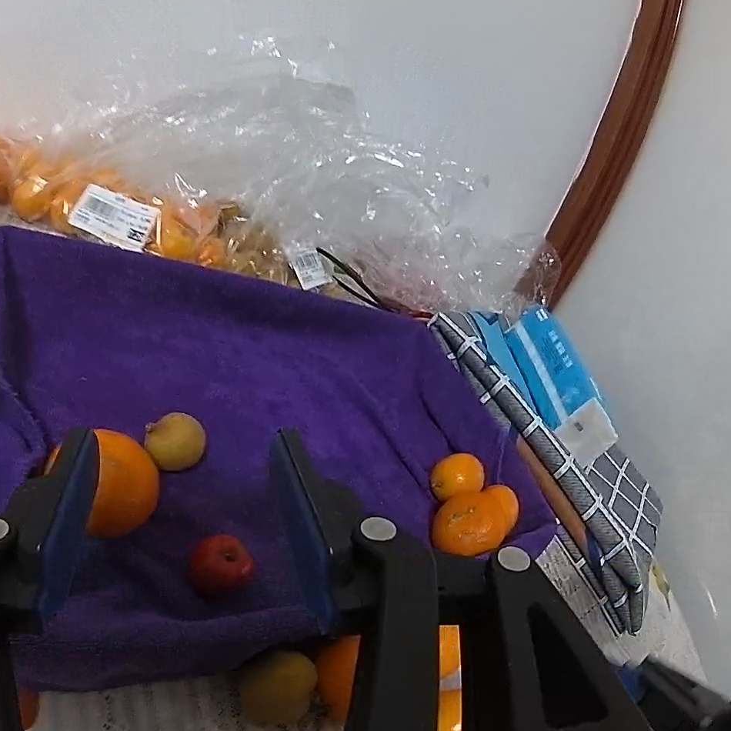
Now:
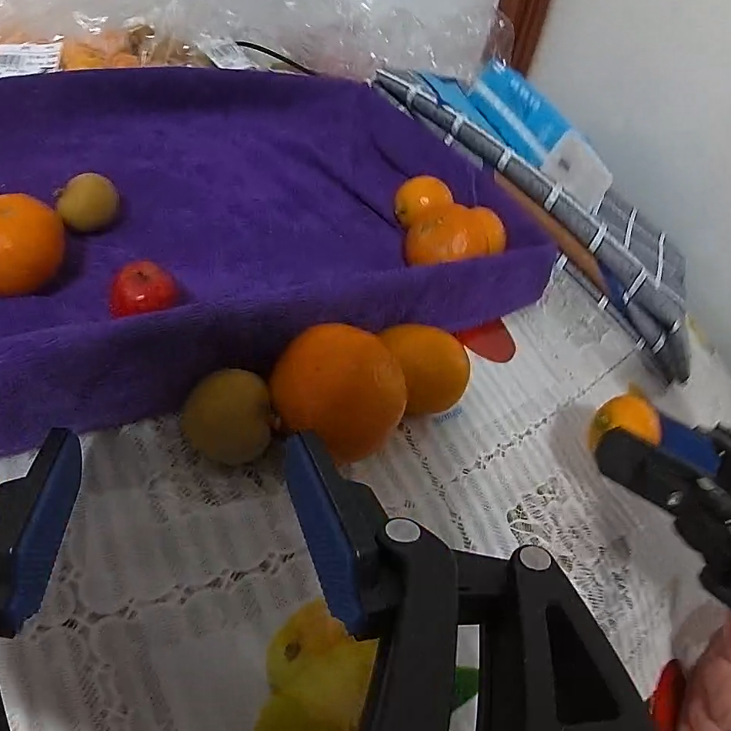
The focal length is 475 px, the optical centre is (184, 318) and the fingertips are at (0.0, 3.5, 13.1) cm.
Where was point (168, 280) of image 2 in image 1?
[246, 557]
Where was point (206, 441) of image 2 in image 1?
[254, 709]
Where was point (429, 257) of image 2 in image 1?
[454, 544]
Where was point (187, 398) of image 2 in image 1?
[244, 669]
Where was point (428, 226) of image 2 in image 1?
[461, 513]
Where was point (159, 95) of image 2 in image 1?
[243, 306]
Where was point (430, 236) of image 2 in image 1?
[459, 523]
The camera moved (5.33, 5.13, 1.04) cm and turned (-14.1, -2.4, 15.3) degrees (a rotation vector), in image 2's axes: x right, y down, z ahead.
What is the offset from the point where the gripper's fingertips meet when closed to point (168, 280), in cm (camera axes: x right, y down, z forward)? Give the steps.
In image 1: (246, 557)
Lens distortion: too large to triangulate
Estimated depth ≈ 16.0 cm
Right of the camera = (x − centre x) × depth ÷ focal length = (168 − 184) × 16.0 ÷ 475 = -0.5 cm
Down from the camera = (y − centre y) × depth ÷ focal length = (280 − 318) × 16.0 ÷ 475 = -1.3 cm
From the fingertips = (right, down, depth) − fingertips = (-0.5, -1.3, 16.0) − (0.0, 3.5, 13.1) = (-0.5, -4.8, 2.9) cm
Between the fingers? no
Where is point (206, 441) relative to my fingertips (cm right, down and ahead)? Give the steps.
In image 1: (254, 709)
Lens distortion: too large to triangulate
Estimated depth ≈ 13.0 cm
Right of the camera = (x − centre x) × depth ÷ focal length = (206 − 184) × 13.0 ÷ 475 = 0.6 cm
Down from the camera = (y − centre y) × depth ÷ focal length = (441 − 318) × 13.0 ÷ 475 = 3.4 cm
From the fingertips = (right, down, depth) − fingertips = (0.6, 3.4, 13.0) − (0.0, 3.5, 13.1) = (0.6, -0.1, -0.1) cm
Between the fingers? yes
